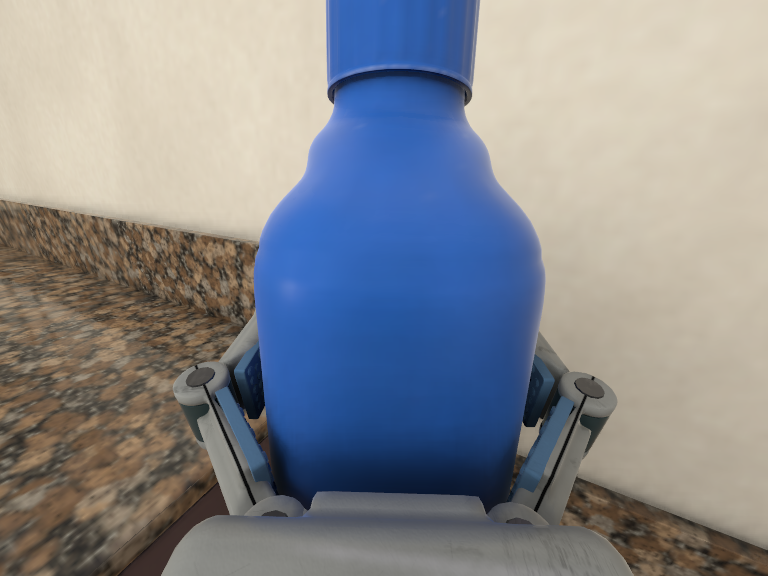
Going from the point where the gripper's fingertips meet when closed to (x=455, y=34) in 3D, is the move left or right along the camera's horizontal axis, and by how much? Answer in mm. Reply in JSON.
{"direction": "right", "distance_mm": 19}

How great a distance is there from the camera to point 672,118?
234 mm

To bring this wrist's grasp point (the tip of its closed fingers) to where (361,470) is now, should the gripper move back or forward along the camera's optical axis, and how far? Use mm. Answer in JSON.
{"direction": "back", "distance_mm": 68}

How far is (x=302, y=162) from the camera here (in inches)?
15.78

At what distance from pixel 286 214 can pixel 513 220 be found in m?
0.052

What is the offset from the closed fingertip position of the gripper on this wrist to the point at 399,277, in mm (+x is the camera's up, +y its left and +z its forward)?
(19, 1, -78)

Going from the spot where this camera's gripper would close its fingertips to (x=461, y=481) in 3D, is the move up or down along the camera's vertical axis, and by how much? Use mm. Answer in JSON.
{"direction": "down", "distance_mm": 28}

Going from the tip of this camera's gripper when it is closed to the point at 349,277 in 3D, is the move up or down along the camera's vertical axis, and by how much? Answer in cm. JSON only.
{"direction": "up", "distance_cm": 1.9}

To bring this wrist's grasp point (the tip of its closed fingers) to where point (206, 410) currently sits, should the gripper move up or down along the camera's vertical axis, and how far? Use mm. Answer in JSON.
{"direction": "down", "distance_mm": 19}

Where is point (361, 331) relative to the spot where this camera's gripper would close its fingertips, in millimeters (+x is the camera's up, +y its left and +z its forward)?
(9, 8, -77)

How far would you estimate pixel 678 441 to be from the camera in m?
0.301

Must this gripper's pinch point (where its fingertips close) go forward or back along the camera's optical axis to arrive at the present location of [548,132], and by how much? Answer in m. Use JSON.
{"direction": "forward", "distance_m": 0.137}

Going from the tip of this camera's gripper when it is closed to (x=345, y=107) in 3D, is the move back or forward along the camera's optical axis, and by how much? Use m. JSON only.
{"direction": "back", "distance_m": 0.033}

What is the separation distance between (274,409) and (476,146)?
0.307 feet

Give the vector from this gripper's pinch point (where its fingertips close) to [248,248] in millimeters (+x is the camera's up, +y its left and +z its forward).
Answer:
(81, 221, 335)

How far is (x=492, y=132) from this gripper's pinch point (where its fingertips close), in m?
0.255

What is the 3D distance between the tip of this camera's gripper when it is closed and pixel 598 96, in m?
0.279

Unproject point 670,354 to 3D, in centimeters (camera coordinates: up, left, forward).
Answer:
(-6.4, -27.6, 28.2)

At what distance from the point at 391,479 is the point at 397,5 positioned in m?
0.131

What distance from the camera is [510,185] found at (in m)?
0.299
